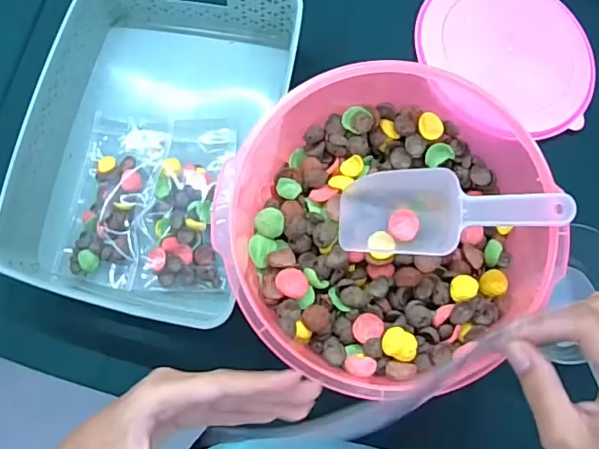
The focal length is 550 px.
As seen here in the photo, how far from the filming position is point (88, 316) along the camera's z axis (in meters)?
0.49

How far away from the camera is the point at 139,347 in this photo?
49.2 centimetres

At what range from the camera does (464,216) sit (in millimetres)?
324

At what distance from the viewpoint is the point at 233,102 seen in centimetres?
53.1

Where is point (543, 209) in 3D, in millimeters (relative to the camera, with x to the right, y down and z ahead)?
(149, -7, 313)

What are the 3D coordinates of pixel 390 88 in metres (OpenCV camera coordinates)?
(0.069, -0.101, 0.403)

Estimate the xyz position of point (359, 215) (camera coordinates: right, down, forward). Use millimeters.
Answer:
(40, -6, 368)

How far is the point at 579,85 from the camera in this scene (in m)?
0.51

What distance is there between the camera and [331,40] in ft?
1.77

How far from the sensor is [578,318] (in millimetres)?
215

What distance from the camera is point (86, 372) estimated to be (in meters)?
0.49

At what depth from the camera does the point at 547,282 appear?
306 mm
